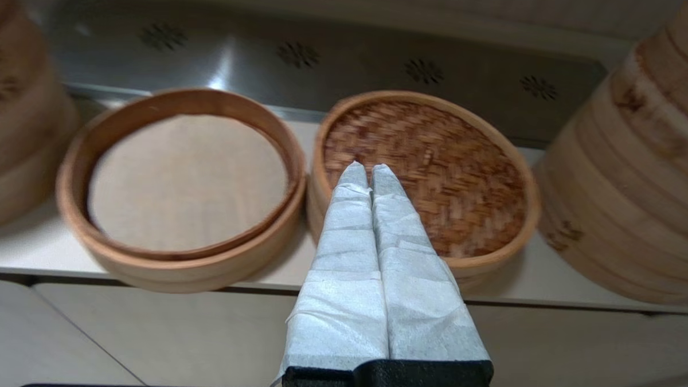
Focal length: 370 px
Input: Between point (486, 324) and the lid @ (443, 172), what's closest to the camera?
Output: lid @ (443, 172)
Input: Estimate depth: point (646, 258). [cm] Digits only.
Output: 43.3
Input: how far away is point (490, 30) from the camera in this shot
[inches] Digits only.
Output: 32.4
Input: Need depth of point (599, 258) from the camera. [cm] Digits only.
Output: 46.8
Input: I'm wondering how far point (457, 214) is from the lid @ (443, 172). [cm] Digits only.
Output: 5.7
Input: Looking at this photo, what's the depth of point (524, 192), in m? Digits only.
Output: 0.435
